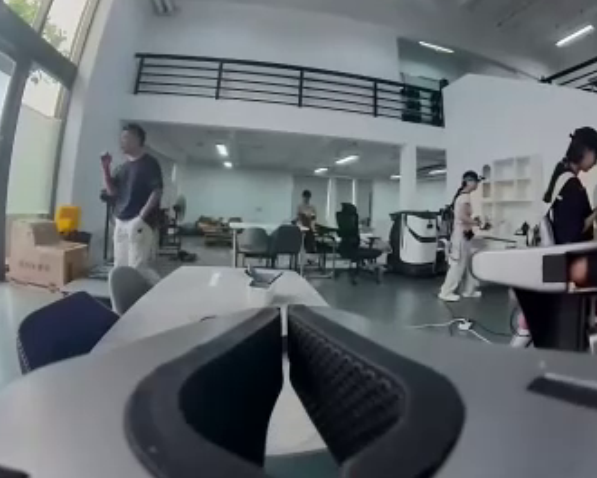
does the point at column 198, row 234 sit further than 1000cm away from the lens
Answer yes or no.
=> no
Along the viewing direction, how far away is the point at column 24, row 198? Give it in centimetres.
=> 231.6
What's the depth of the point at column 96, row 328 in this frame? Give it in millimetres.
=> 692
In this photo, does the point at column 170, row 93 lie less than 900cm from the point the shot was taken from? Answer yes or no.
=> yes
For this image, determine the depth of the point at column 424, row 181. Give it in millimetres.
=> 6956
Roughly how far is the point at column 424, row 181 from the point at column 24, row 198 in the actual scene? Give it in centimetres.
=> 813.9
